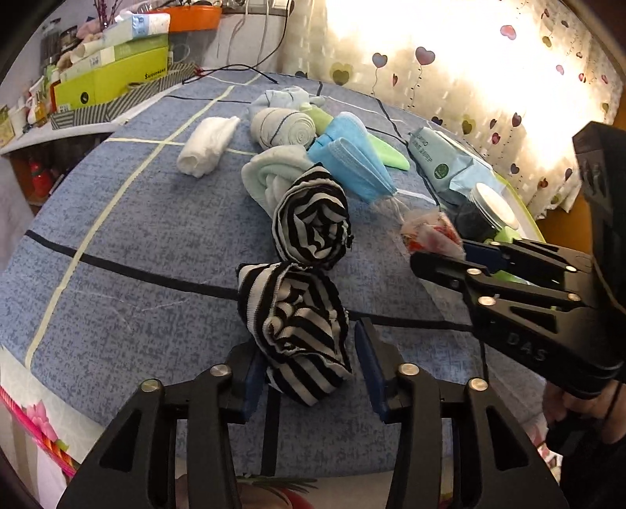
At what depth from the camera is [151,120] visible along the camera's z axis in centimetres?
23.3

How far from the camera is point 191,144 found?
177 millimetres

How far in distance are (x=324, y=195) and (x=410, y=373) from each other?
0.106 meters

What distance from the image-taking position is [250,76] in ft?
1.397

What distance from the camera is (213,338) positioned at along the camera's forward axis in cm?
11.8

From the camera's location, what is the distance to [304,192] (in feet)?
0.449

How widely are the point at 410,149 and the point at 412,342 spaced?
31.5cm

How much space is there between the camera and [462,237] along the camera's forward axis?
233 mm

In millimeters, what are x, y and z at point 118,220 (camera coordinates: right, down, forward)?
(-151, -33, 141)

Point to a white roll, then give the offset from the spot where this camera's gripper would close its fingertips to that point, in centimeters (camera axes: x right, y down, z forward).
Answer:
(205, 147), offset (-9.1, -13.4, 4.6)

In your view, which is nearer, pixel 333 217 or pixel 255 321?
pixel 255 321

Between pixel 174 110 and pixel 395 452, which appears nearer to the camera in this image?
pixel 395 452

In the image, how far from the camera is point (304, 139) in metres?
0.197

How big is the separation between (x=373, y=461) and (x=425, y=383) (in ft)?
0.227

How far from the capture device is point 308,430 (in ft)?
0.327

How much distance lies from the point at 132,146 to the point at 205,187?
0.444ft

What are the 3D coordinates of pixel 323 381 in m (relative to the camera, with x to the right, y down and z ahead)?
(0.006, 0.059, 0.108)

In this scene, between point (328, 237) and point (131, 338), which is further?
point (328, 237)
